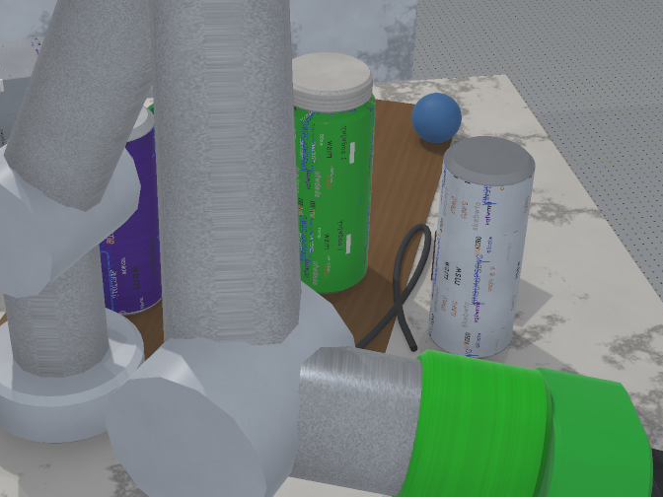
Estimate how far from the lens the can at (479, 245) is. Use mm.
Relative to the camera, the can at (479, 245) sits at a depth of 721 millimetres.
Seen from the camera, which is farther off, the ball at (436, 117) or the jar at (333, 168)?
Of the ball at (436, 117) and the jar at (333, 168), the more distant from the viewpoint is the ball.
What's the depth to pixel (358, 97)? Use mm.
The scene depth at pixel (358, 97) is 746 millimetres.
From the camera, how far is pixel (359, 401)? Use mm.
Pixel (359, 401) appears at a camera distance of 474 millimetres.
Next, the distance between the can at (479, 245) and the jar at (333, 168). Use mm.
The straight-line distance between the can at (479, 245) and the jar at (333, 168) is 106 millimetres.
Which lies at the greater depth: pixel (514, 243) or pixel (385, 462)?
Out of pixel (514, 243) and pixel (385, 462), the one further from the camera is pixel (514, 243).
